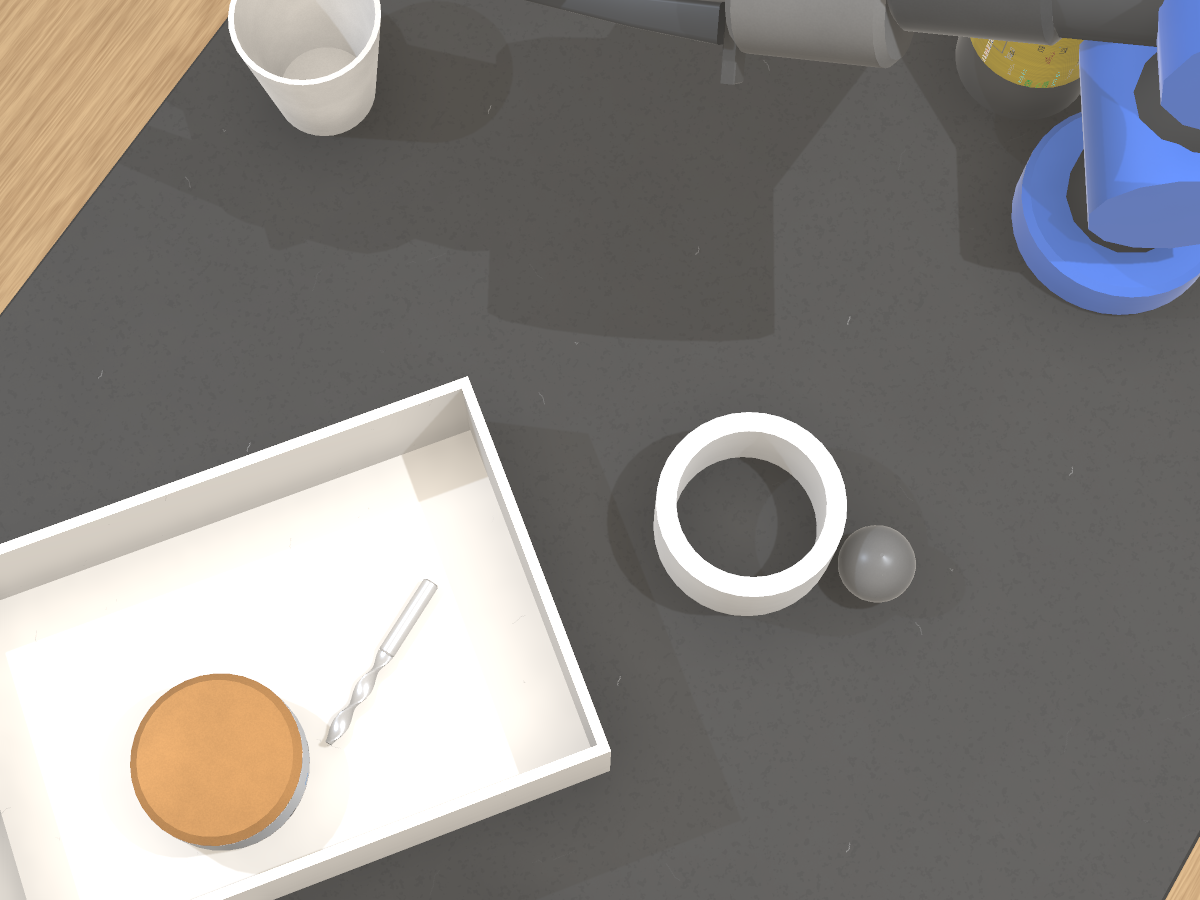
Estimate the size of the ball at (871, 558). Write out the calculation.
Physical span ≈ 3.9 cm
Edges: (849, 536), (903, 590)
Apparent span = √((903 - 849)² + (590 - 536)²) = 76 px
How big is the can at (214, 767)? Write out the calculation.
Physical span ≈ 8.5 cm
Edges: (157, 825), (282, 700)
Apparent span = √((282 - 157)² + (825 - 700)²) = 177 px
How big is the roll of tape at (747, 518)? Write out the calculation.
Physical span ≈ 10.4 cm
Edges: (724, 612), (773, 415)
Apparent span = √((773 - 724)² + (612 - 415)²) = 203 px
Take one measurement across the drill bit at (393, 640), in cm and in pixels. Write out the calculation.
Physical span ≈ 9.7 cm
Edges: (328, 743), (431, 582)
Apparent span = √((431 - 328)² + (743 - 582)²) = 191 px
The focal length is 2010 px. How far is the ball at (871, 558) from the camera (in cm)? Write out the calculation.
Depth = focal length × physical span / apparent span = 2010 × 3.9 / 76 = 103.1 cm
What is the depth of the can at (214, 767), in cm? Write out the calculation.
Depth = focal length × physical span / apparent span = 2010 × 8.5 / 177 = 96.5 cm
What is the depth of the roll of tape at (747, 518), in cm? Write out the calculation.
Depth = focal length × physical span / apparent span = 2010 × 10.4 / 203 = 103.0 cm
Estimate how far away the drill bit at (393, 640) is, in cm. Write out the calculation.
Depth = focal length × physical span / apparent span = 2010 × 9.7 / 191 = 102.1 cm
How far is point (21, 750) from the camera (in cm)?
102.2
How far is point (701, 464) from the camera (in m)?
1.05
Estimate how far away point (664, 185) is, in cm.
111.3
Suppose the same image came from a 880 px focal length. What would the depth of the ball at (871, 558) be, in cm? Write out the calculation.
Depth = focal length × physical span / apparent span = 880 × 3.9 / 76 = 45.2 cm
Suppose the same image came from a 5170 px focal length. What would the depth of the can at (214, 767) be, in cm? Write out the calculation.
Depth = focal length × physical span / apparent span = 5170 × 8.5 / 177 = 248.3 cm
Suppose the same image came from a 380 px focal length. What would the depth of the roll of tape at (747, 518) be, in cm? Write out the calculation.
Depth = focal length × physical span / apparent span = 380 × 10.4 / 203 = 19.5 cm
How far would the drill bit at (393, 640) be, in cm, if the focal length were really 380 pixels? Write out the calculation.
Depth = focal length × physical span / apparent span = 380 × 9.7 / 191 = 19.3 cm
